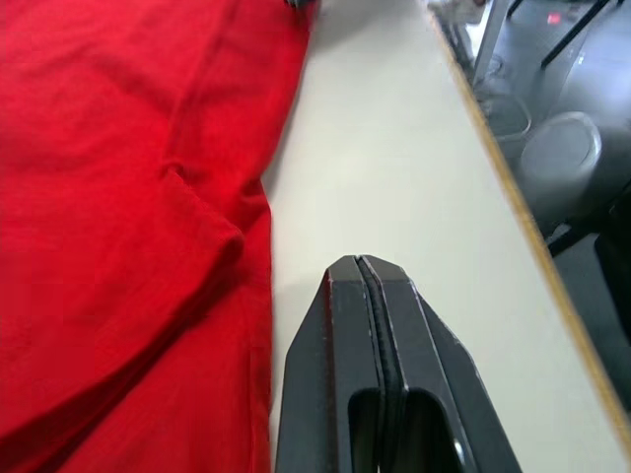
quick q: pixel x=293, y=46 farther from cam than pixel x=566, y=379? Answer yes or no. Yes.
what depth is pixel x=148, y=283 at Approx. 13.8 cm.
If I'm looking through this camera, how far away is pixel x=163, y=50? Approx. 25.1 cm.
Depth-wise, pixel x=323, y=68 or pixel x=45, y=180: which comes first? Pixel x=45, y=180.
How far away does pixel x=128, y=395 sit from the point where this was shot? Approx. 11.4 cm.
Distance, pixel x=323, y=68 to pixel x=163, y=50? Approx. 11.0 cm.
